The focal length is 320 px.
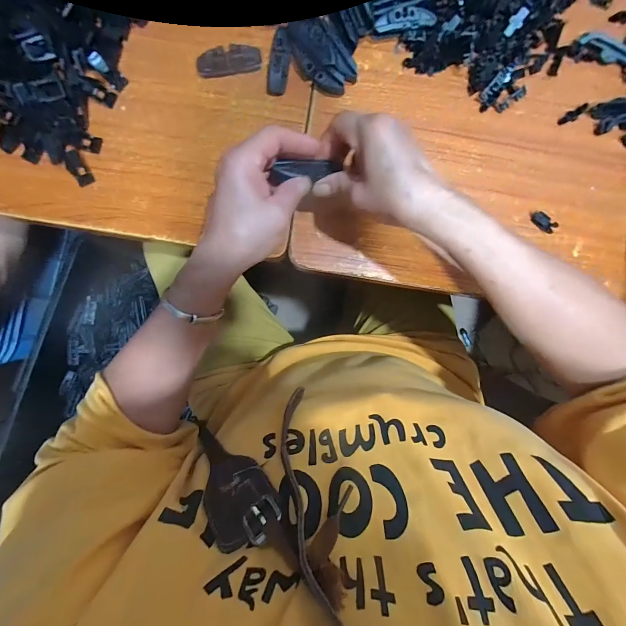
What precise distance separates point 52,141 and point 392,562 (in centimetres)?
50.0

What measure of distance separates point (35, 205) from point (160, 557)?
15.73 inches

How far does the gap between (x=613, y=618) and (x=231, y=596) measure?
0.166m

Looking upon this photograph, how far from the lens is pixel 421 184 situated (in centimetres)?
24.5

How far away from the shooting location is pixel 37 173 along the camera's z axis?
0.365m

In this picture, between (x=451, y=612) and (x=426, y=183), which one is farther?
(x=426, y=183)

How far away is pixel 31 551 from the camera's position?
0.672ft

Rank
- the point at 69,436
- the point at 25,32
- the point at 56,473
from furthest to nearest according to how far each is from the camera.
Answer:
the point at 25,32
the point at 69,436
the point at 56,473

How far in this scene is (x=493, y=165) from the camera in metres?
0.372

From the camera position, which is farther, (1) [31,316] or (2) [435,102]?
(1) [31,316]

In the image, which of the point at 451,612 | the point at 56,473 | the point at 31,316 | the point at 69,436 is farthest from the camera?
the point at 31,316

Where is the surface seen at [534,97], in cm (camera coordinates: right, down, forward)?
(26.1, -25.4, 37.4)

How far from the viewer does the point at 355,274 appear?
1.195 feet

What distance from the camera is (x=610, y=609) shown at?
0.132 m

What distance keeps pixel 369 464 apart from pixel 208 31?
0.485 metres

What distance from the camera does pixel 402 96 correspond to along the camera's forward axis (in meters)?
0.372

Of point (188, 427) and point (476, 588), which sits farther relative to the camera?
point (188, 427)

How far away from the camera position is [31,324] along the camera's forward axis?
2.332 ft

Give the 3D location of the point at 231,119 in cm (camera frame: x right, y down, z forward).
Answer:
(-9.5, -22.6, 37.0)

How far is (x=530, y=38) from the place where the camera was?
1.206ft

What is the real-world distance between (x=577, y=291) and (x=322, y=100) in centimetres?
32.4

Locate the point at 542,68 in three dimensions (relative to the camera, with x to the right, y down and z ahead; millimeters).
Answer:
(269, -288, 373)

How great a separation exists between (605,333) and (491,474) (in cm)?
14.5
